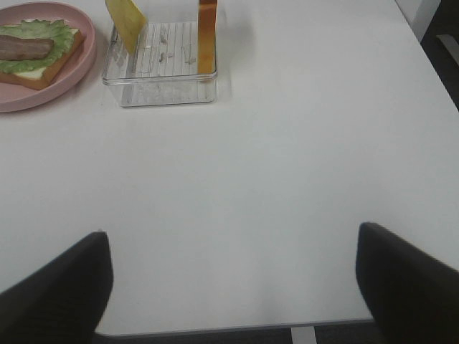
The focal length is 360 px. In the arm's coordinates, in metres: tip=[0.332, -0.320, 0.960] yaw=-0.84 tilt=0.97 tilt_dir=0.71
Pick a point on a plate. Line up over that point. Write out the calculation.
Plate: at (16, 97)
Going straight down, the gripper lands: below the picture
Gap right in the picture ≈ -0.251 m
Gap up in the picture ≈ 0.280 m
Picture right, in the arm's axes = (cos(yaw), sin(yaw)) = (cos(-0.84), sin(-0.84)) = (0.667, -0.745)
Picture up, in the arm's axes = (-sin(yaw), cos(yaw)) = (0.745, 0.667)
Move = gap right × picture right + gap up × picture up = -0.251 × (0.667, -0.745) + 0.280 × (0.745, 0.667) = (0.041, 0.374) m
New position = tip + move = (0.332, -0.320) + (0.041, 0.374) = (0.373, 0.054) m
Length of the move = √(0.041² + 0.374²) = 0.376 m
Lined up before moving (within 0.02 m)? 0.376 ≥ 0.02, so no
